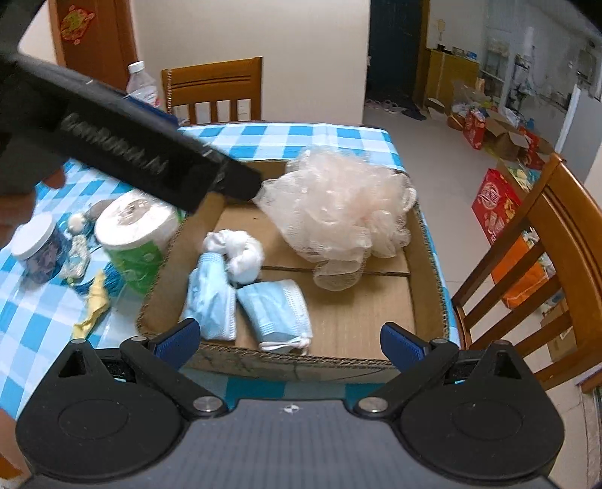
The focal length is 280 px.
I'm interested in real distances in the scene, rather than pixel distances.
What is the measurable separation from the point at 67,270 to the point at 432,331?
0.458 metres

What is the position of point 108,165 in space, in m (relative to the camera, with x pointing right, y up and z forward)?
(-0.058, 0.029, 0.071)

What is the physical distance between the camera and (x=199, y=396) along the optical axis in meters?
0.063

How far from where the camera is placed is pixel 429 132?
2.418 m

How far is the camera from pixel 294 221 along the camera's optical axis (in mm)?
250

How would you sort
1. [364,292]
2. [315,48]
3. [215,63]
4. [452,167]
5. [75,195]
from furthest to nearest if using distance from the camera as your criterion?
[452,167], [315,48], [215,63], [75,195], [364,292]

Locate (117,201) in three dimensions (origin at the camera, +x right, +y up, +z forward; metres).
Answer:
(-0.201, 0.066, 0.273)

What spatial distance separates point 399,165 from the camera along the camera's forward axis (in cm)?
49.1

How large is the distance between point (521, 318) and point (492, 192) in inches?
49.93

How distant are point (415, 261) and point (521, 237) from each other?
4.169ft

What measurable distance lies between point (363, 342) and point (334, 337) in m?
0.028

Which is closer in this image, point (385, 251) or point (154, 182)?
point (154, 182)

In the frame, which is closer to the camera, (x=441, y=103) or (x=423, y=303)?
(x=423, y=303)

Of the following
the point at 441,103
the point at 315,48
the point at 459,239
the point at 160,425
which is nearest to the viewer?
the point at 160,425

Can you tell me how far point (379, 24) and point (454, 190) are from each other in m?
2.549

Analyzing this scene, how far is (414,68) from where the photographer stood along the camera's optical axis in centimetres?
280.5

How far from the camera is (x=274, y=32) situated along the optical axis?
4.847 ft

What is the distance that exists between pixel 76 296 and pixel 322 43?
2.021 m

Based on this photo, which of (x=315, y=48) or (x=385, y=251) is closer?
(x=385, y=251)

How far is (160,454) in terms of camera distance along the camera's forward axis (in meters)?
0.041

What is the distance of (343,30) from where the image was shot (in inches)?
55.89

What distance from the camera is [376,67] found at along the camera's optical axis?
9.437 feet

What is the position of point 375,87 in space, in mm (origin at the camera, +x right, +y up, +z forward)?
(1090, 2238, 3073)
